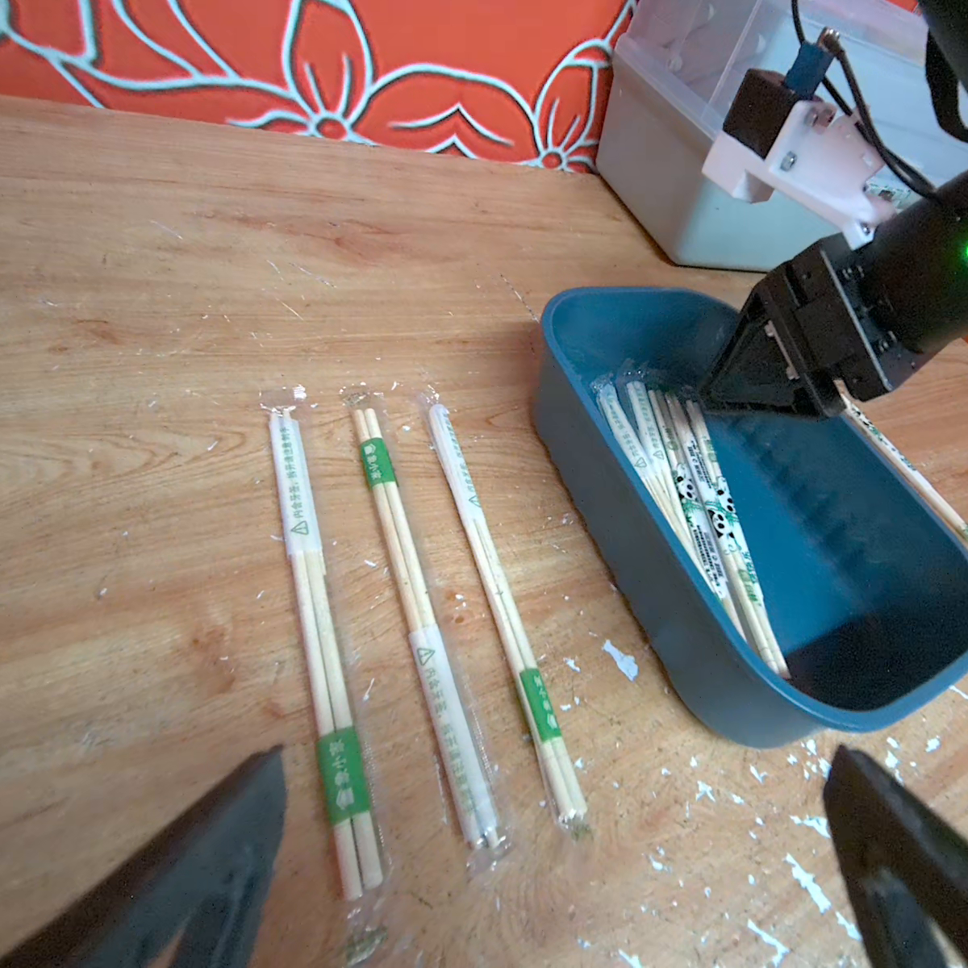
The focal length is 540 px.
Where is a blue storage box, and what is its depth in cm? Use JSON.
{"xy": [873, 579], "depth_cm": 30.2}
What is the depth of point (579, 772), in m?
0.21
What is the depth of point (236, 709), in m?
0.19
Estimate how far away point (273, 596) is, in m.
0.22
